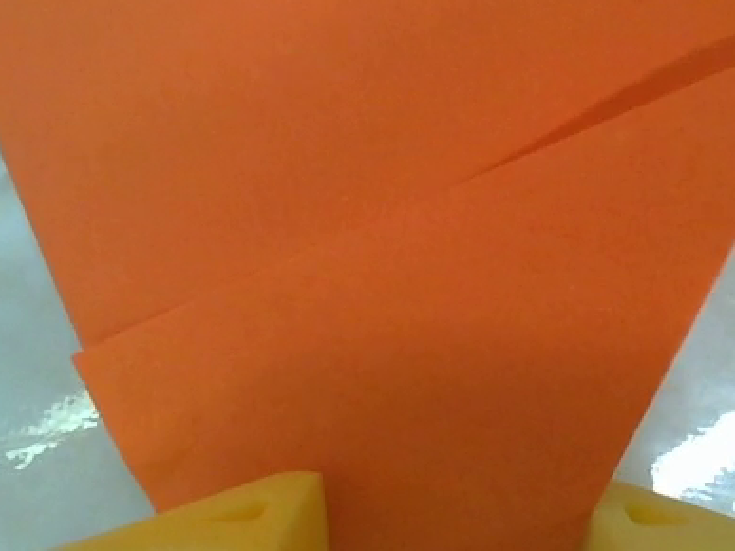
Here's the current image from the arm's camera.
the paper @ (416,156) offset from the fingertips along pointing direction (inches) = 0.8
